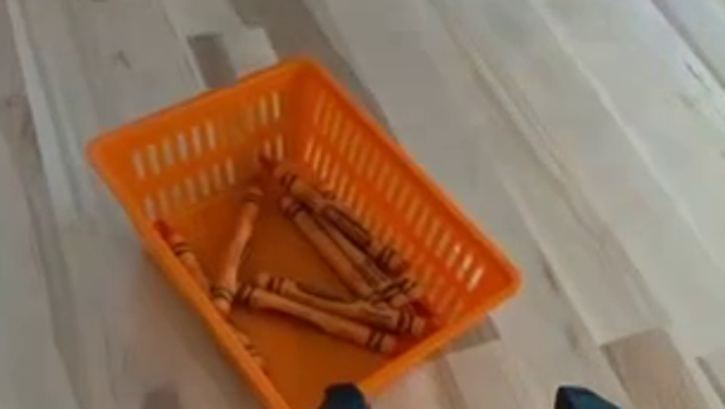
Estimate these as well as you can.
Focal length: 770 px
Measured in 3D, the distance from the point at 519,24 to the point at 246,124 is 9 in.
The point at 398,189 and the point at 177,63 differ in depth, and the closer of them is the point at 398,189.
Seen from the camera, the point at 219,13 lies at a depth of 18 in.
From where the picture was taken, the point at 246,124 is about 14 in away.
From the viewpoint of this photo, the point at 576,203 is 16 in away.
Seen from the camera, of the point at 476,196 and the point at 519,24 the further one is the point at 519,24.
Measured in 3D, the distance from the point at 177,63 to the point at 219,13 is 2 in.
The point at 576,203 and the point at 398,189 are 5 in apart.
